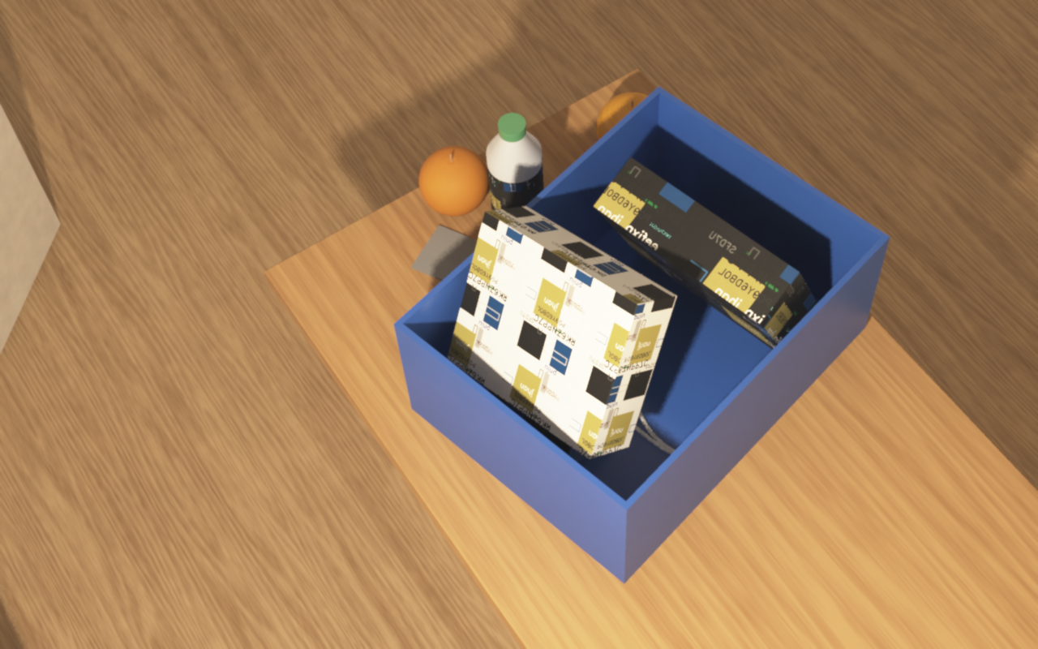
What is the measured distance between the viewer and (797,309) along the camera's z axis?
1.566 meters

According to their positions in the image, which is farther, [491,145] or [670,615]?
[491,145]

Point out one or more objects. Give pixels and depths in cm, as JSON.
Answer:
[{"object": "bottle", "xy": [514, 164], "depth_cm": 167.5}]

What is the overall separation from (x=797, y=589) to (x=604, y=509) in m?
0.235

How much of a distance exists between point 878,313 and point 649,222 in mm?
1040

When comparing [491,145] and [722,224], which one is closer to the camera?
[722,224]

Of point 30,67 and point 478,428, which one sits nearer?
point 478,428

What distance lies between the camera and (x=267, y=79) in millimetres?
2817

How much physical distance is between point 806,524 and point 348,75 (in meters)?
1.529

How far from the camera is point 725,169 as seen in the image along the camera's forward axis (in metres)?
1.664

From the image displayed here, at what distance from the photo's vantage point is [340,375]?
1684 millimetres

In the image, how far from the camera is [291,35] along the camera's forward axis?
2.871m

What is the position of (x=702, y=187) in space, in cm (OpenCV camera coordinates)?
(20.4, -15.2, 172.1)

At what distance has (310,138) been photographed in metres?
2.739

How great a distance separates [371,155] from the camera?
2712 mm

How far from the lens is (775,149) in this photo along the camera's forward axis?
2.679 meters

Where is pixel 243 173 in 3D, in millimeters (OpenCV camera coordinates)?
(-480, -264, 2704)

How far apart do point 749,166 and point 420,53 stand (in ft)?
4.334
